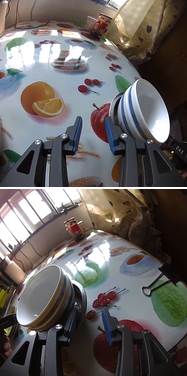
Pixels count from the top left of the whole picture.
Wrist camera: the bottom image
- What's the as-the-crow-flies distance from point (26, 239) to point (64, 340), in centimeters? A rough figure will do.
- I'd say 83 cm.
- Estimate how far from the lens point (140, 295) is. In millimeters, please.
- I'd say 136 mm.
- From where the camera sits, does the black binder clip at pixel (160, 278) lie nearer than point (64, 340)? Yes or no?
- No.
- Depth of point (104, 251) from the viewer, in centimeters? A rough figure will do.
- The depth is 26 cm.
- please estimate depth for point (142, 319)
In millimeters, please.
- Roughly 110 mm.
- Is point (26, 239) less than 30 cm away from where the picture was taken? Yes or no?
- No.
